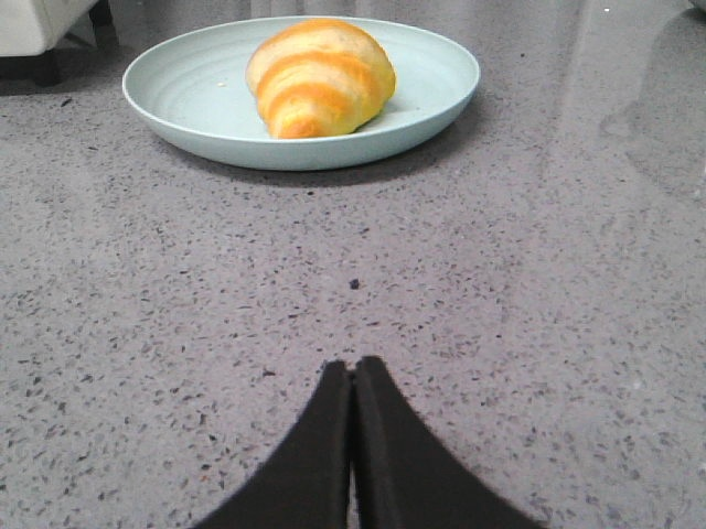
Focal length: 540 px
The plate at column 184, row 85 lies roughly 29 cm from the fingertips.
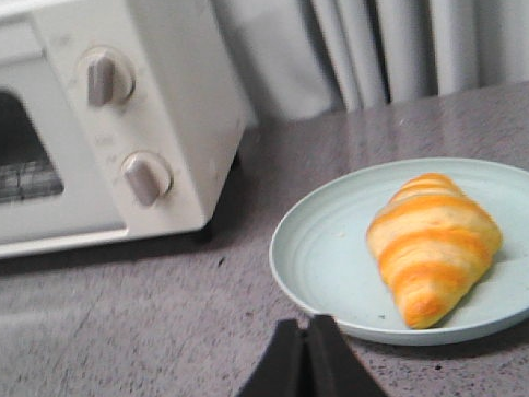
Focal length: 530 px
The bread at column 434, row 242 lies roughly 21 cm from the fingertips.
